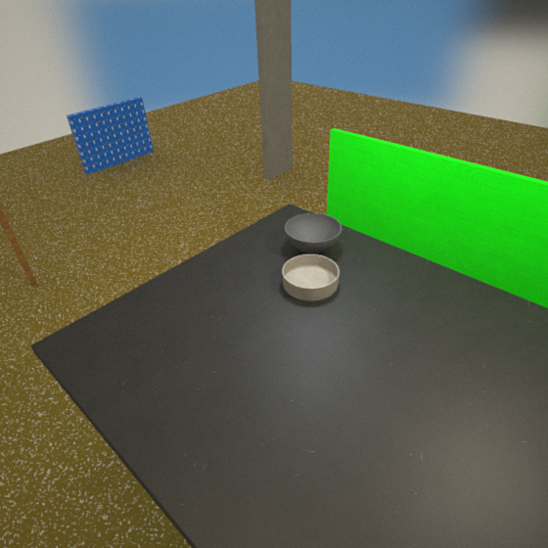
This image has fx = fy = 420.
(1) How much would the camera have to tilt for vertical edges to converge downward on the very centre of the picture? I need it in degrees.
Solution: 53 degrees
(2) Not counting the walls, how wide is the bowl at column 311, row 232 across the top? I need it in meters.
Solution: 0.15 metres
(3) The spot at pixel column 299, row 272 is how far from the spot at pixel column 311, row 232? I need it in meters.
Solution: 0.18 metres
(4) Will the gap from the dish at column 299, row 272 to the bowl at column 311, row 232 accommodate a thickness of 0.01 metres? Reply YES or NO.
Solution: YES
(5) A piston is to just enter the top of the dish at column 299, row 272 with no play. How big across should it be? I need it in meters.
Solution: 0.14 metres
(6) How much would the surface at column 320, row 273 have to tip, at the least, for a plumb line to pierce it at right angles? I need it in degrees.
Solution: 0 degrees
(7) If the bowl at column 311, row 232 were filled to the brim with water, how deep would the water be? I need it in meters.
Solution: 0.07 metres
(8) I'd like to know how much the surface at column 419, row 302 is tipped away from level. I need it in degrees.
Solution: 0 degrees
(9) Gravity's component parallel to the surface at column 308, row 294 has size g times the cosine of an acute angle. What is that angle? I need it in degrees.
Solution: 2 degrees
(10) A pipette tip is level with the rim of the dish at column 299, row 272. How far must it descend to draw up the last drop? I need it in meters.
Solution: 0.03 metres
